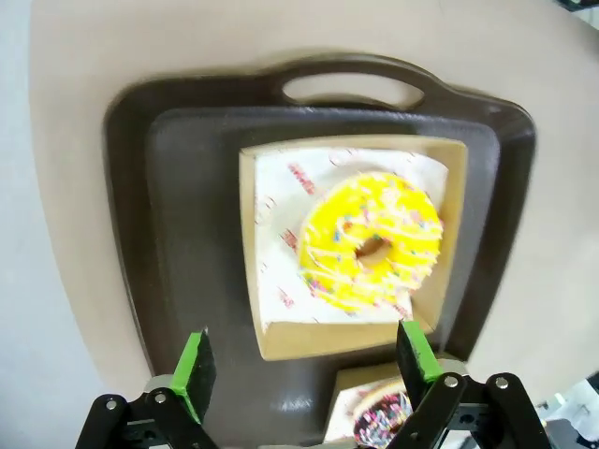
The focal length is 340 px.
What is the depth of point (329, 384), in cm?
29.9
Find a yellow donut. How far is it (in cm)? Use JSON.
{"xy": [371, 238], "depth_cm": 20.8}
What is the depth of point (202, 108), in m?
0.188
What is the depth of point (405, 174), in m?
0.213
